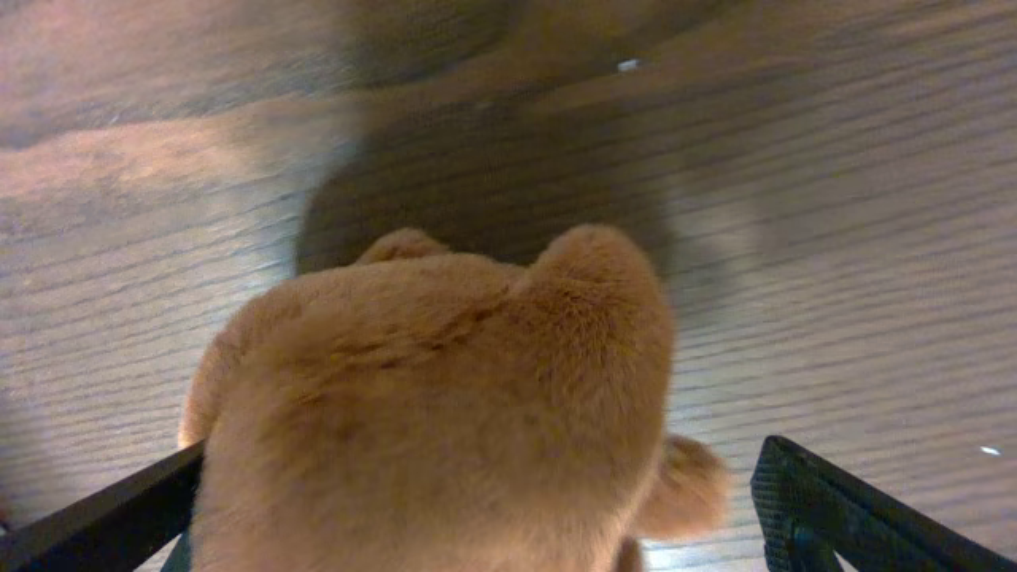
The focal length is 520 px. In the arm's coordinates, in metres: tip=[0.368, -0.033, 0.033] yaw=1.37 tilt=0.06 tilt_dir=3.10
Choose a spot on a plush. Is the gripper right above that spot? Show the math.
Plush: pixel (429, 394)
Going straight down, the gripper lands at: (505, 348)
Offset right in the picture ≈ -0.011 m
Offset up in the picture ≈ 0.023 m (as if seen from straight overhead; perspective puts the point's pixel below the landing spot)
Picture right, in the arm's axes = (cos(yaw), sin(yaw)) = (cos(1.37), sin(1.37)) = (0.199, 0.980)
Picture up, in the arm's axes = (-sin(yaw), cos(yaw)) = (-0.980, 0.199)
Move = offset right × picture right + offset up × picture up = -0.011 × (0.199, 0.980) + 0.023 × (-0.980, 0.199) = (-0.025, -0.006) m
Target = tip + move = (0.368, -0.033) + (-0.025, -0.006) = (0.343, -0.039) m
Distance to move = √((-0.025)² + (-0.006)²) = 0.026 m
Lined up (within 0.02 m)? 0.026 ≥ 0.02, so no
